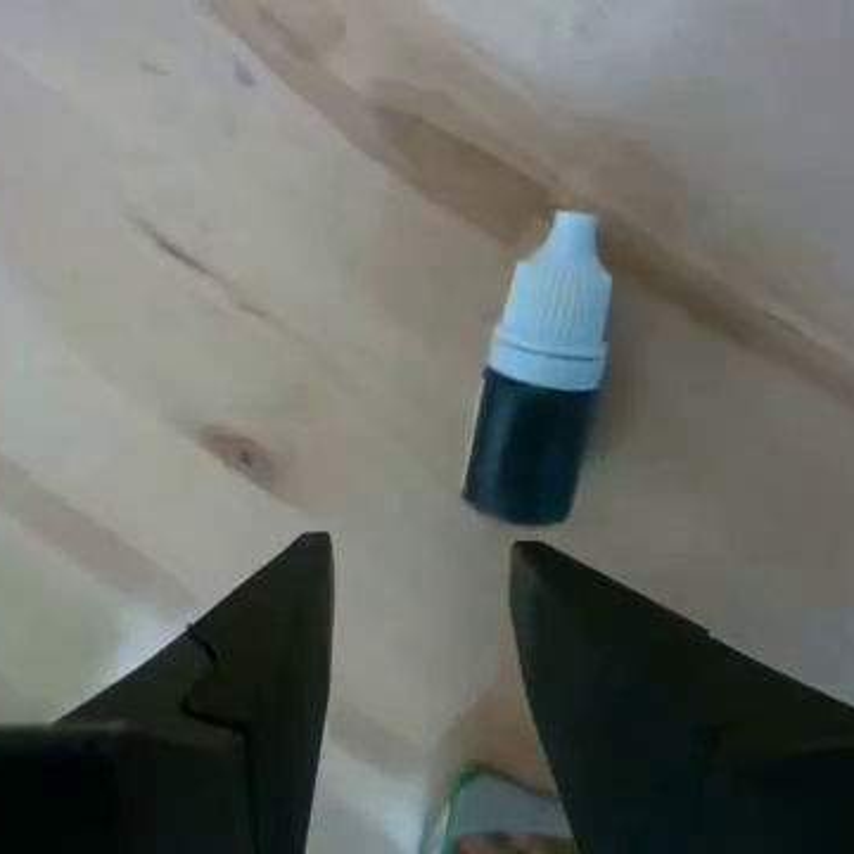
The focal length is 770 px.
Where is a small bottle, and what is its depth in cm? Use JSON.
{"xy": [549, 352], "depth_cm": 11.5}
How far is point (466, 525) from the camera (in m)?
0.145
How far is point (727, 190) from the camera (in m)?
0.115
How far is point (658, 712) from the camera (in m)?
0.065
